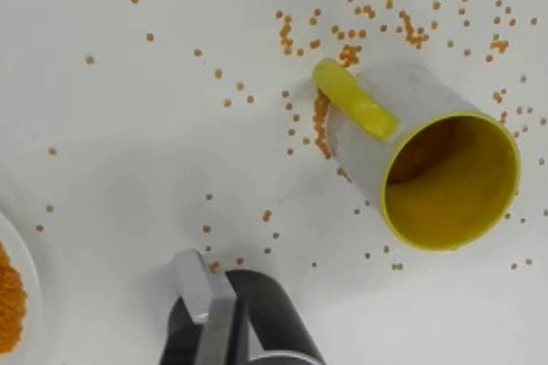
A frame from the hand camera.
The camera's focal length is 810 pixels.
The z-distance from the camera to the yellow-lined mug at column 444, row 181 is fifty centimetres.
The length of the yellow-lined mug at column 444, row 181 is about twelve centimetres.
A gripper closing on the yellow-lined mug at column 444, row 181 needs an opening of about seven centimetres.
